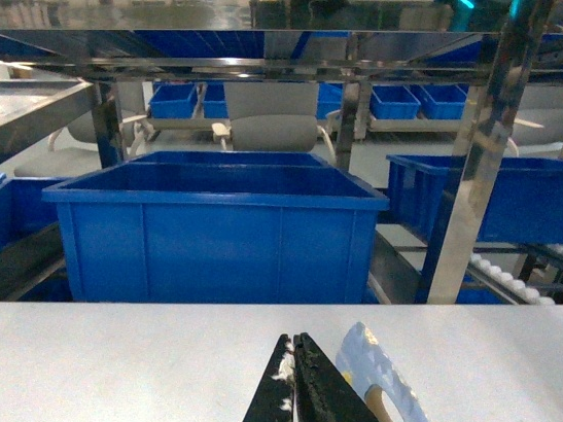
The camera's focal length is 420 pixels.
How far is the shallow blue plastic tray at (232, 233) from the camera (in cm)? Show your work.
Real size ≈ 42.2 cm
Opposite edges: (61, 231), (373, 236)
Size in the image = √((373 − 61)² + (236 − 231)²) = 312 px
Distance = focal length × real size ÷ size in the image = 420 × 42.2 ÷ 312 = 56.8 cm
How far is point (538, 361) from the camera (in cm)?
44.8
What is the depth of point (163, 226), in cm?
56.1
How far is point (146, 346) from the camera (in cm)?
46.8
